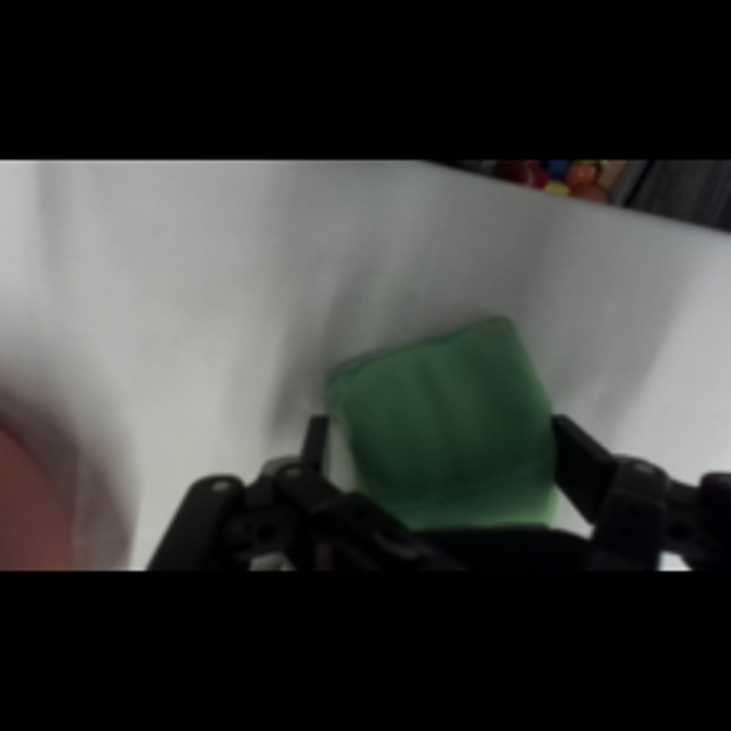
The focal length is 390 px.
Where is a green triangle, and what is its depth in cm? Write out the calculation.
Position in the image: (445, 429)
Endpoints: (357, 467), (552, 411)
Apparent size = sqrt((552 - 357)**2 + (467 - 411)**2) = 203 px
Actual size ~ 7.3 cm
Depth = focal length * actual size / apparent size = 390 * 7.3 / 203 = 14.0 cm
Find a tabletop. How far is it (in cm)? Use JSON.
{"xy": [197, 295], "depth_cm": 15.9}
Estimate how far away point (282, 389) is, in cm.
16.7
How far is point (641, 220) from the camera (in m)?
0.157
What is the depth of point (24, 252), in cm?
15.4
